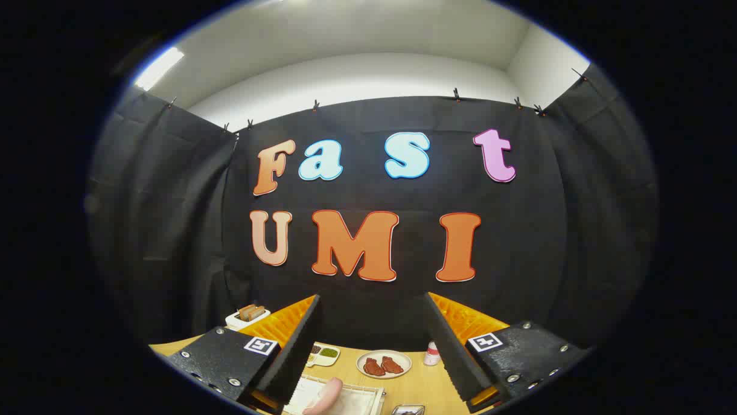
The spot at pixel (250, 131) or the toaster @ (248, 316), which one's closer?

toaster @ (248, 316)

Between the spot at pixel (524, 216) and the spot at pixel (296, 234), which is further from where the shot was taken?

spot at pixel (296, 234)

The spot at pixel (236, 156) and the spot at pixel (516, 292): which one is nearer to the camera?

spot at pixel (516, 292)

